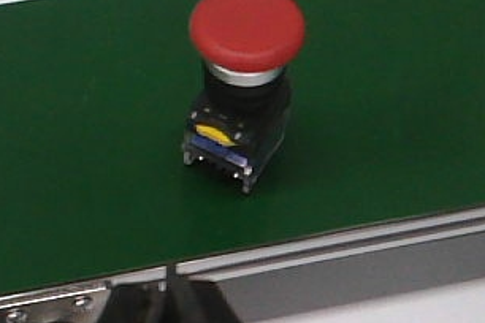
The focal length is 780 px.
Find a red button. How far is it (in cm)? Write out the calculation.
Pixel: (248, 27)
Endpoints: (189, 27), (303, 27)
Apparent size = 303 - 189 = 114 px
True size ≈ 3.7 cm
Distance from the camera = focal length × true size / apparent size = 780 × 3.7 / 114 = 25.3 cm
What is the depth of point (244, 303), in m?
0.33
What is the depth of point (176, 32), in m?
0.36
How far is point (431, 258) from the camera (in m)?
0.34
